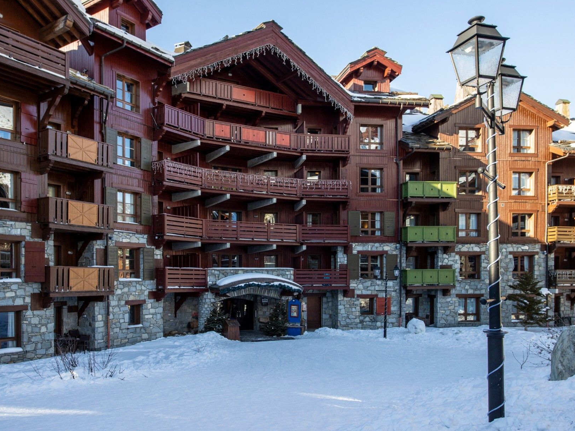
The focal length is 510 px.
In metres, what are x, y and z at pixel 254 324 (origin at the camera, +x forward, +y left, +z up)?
(31.10, 2.00, -6.59)

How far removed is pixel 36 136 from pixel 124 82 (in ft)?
20.7

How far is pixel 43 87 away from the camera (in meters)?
20.4

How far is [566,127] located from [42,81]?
132 feet

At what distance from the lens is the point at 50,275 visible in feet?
66.0

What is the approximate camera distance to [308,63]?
3144 centimetres

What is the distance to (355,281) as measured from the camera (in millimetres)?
32844

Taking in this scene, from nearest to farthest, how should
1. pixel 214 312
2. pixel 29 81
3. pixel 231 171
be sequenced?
pixel 29 81 < pixel 214 312 < pixel 231 171

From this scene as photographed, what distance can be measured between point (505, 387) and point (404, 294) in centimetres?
2318

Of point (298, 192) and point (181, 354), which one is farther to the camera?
point (298, 192)

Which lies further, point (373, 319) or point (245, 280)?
point (373, 319)

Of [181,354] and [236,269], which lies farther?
[236,269]

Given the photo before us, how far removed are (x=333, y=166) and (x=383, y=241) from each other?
5.96 m

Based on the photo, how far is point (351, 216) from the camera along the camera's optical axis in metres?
33.4

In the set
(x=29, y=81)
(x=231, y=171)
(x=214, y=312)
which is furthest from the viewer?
(x=231, y=171)

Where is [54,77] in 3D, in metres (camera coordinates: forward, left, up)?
(19.79, 9.01, 5.36)

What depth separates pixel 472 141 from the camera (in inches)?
1412

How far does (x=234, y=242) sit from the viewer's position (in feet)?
95.9

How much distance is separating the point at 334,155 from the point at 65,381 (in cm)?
2151

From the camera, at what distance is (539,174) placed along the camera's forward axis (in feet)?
119

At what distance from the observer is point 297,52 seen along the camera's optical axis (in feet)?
102

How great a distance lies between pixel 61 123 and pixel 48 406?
44.5 ft

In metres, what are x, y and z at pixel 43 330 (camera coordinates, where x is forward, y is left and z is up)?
(20.19, 9.60, -4.55)
